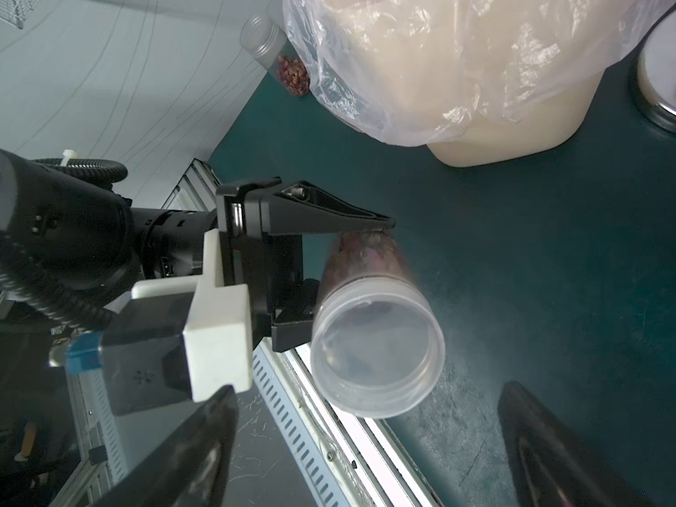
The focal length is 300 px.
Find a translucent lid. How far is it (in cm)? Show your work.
Pixel: (374, 386)
Opposite edges: (311, 347), (444, 347)
Apparent span = 444 − 311 = 133 px
Real span ≈ 5.6 cm
Distance = focal length × real span / apparent span = 300 × 5.6 / 133 = 12.6 cm
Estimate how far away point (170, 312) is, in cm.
11.9
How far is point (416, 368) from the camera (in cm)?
13.0
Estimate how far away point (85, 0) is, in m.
0.439
